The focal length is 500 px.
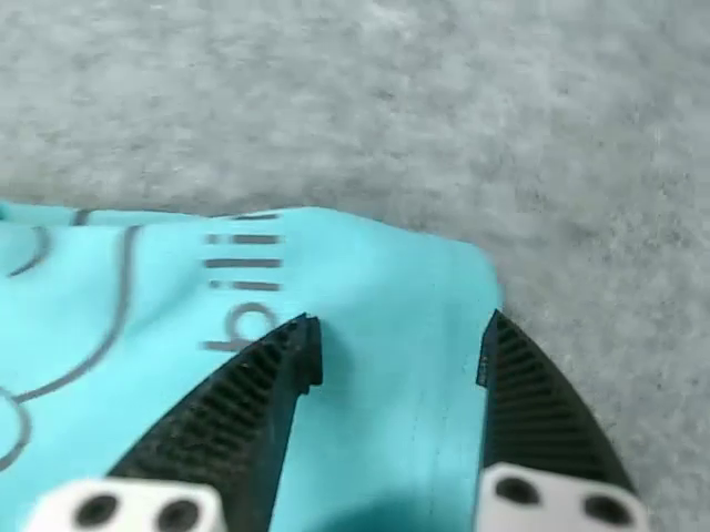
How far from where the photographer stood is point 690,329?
157mm

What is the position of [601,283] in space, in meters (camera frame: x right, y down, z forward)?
(0.078, 0.007, 0.156)

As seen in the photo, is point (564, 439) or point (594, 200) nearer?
point (564, 439)

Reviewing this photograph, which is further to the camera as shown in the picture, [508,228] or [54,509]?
[508,228]

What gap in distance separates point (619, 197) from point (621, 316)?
37mm

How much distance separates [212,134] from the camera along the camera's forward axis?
6.17 inches

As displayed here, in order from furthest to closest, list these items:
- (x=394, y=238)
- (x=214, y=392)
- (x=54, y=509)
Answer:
(x=394, y=238), (x=214, y=392), (x=54, y=509)

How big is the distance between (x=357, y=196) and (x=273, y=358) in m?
0.063

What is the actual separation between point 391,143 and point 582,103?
0.060 metres

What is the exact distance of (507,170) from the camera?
15.6 cm

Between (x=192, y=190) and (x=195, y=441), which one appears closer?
(x=195, y=441)

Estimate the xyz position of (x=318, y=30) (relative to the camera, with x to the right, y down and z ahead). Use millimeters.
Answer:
(-9, -70, 155)

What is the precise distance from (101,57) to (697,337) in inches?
8.04

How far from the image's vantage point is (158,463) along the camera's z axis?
0.083 meters

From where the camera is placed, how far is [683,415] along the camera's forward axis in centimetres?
15.7

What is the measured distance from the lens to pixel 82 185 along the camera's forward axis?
159mm

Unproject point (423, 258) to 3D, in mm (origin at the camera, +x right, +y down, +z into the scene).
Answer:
(21, 0, 143)

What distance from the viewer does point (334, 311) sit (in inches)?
5.54

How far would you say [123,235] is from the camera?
0.483ft

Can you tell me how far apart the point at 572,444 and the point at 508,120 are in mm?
102

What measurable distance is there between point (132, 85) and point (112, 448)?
108 millimetres

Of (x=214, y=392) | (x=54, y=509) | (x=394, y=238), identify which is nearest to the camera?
(x=54, y=509)

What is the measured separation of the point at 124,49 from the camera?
0.157m
